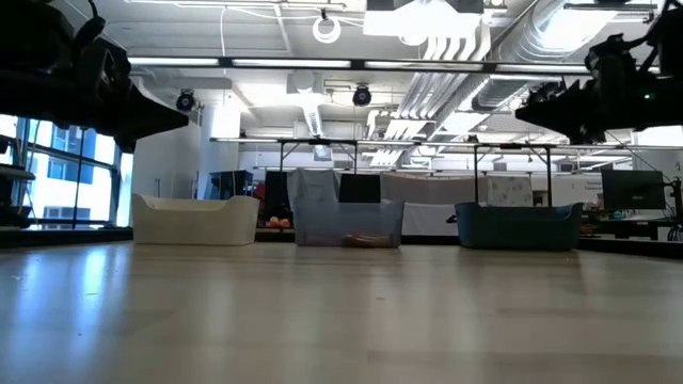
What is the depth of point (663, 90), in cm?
39.7
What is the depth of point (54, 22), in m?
0.41
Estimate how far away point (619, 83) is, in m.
0.36
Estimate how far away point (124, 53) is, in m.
0.45
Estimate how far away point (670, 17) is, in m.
0.41
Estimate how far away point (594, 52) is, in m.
0.43
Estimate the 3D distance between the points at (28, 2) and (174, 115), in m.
0.19
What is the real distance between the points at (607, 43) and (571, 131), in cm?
10.9
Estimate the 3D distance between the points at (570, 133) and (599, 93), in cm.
10.7
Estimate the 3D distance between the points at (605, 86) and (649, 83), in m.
0.09
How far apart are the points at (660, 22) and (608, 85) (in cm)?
15.0
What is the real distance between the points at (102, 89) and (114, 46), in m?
0.08
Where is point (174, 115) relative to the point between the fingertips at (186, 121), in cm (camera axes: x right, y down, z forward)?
-1.0, -0.5, -1.1
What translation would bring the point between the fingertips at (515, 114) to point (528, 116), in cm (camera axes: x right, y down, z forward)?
1.0, 0.6, -1.5
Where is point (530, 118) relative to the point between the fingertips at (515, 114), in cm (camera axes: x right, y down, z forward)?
1.2, 0.9, -1.7
